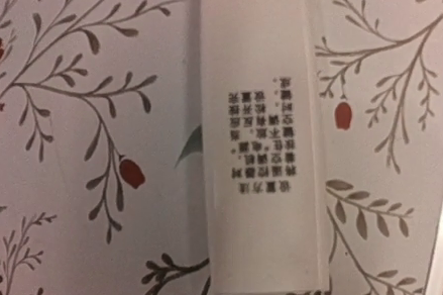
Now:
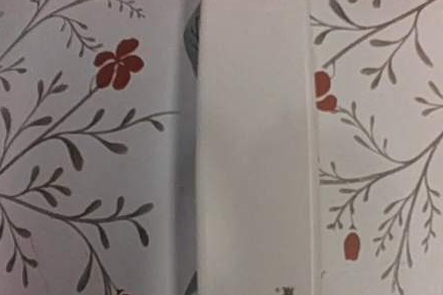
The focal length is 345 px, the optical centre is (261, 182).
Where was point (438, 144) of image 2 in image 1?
[433, 29]
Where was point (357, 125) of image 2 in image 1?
[349, 7]
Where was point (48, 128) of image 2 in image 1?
[72, 24]
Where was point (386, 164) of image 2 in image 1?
[379, 41]
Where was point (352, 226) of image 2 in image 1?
[343, 96]
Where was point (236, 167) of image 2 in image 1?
[218, 15]
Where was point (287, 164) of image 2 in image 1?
[262, 11]
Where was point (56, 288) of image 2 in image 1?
[66, 159]
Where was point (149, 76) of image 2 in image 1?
out of view
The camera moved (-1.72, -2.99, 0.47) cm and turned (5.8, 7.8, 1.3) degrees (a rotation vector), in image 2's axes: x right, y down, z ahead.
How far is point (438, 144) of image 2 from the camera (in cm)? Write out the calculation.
In image 1: (433, 29)
Lens distortion: too large to triangulate
Depth ≈ 10.7 cm
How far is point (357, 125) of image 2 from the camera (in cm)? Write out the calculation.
In image 1: (349, 7)
Lens distortion: too large to triangulate
Depth ≈ 10.6 cm
